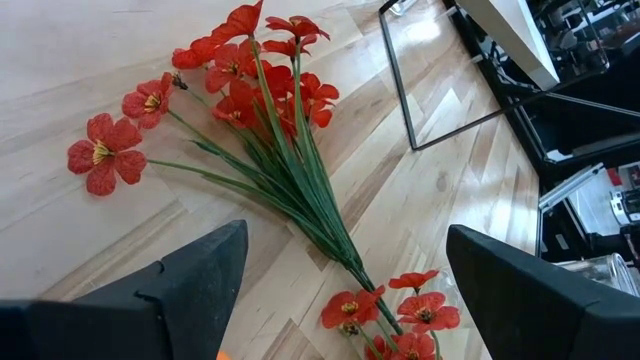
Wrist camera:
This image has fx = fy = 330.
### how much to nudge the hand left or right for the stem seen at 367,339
right: 22 millimeters

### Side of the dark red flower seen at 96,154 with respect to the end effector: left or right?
left

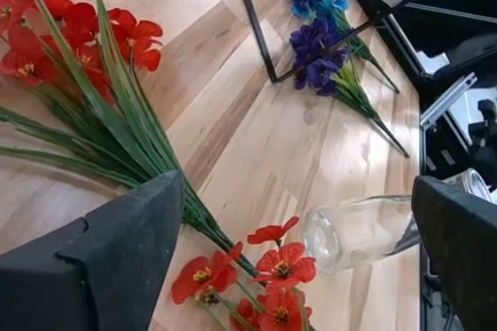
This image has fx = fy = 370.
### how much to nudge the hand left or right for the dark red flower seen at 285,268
left: 2 millimeters

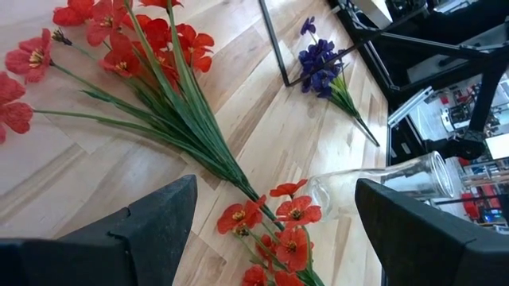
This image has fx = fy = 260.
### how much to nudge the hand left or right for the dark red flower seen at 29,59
left: 149 millimeters

